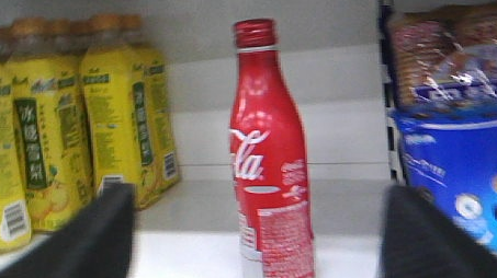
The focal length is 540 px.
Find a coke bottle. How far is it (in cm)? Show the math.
Position in the image: (267, 135)
Opposite edges: (233, 165), (305, 158)
Span in pixels = √((305 − 233)² + (165 − 158)²) = 72 px
Real span ≈ 4.8 cm
Distance from the camera = focal length × real span / span in pixels = 540 × 4.8 / 72 = 36.0 cm
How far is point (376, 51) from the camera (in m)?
0.612
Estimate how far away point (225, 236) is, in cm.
48.7
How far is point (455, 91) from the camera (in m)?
0.491
